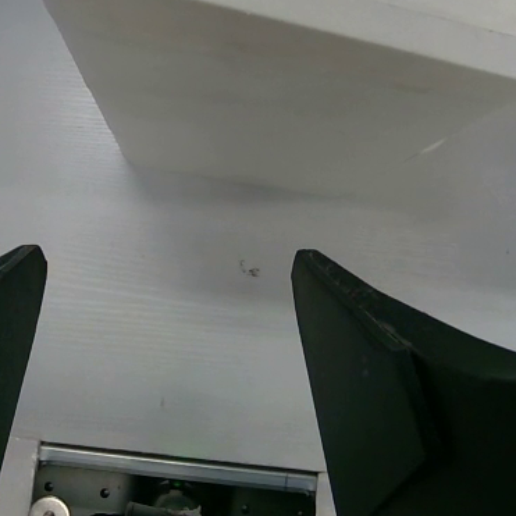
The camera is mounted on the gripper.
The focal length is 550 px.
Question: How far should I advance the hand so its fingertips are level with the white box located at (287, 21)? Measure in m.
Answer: About 0.064 meters.

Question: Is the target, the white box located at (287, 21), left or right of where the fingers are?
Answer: Right.

